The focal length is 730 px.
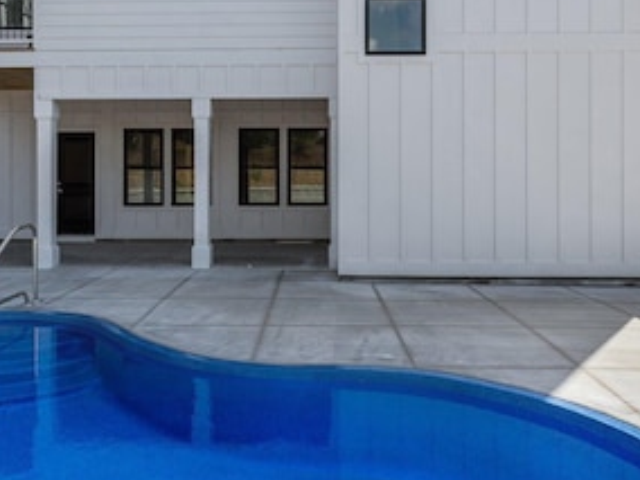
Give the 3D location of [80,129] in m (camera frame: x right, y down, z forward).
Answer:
(-4.75, -2.19, 14.07)

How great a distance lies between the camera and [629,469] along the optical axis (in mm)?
4550

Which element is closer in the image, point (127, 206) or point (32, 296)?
point (32, 296)

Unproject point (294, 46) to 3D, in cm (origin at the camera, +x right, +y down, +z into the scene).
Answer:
(-39, -288, 1050)

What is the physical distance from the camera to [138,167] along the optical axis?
14.2m

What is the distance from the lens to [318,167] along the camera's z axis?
14.3m

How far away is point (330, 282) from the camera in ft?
32.4

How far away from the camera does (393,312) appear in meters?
8.14

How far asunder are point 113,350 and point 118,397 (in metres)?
1.06

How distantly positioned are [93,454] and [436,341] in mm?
3182

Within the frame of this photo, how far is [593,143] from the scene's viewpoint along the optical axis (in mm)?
9592

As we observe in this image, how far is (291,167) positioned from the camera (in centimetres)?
1431

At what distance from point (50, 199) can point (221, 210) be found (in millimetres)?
4048

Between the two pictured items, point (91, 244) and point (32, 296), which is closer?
point (32, 296)

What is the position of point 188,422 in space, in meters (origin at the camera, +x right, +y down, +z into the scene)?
(-0.99, 1.33, 5.57)

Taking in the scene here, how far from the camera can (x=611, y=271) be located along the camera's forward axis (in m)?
9.82

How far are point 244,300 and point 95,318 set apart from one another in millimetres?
1754

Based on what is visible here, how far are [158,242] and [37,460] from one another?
9.40 meters

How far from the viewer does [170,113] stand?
547 inches

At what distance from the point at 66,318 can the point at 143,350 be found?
1.49 meters
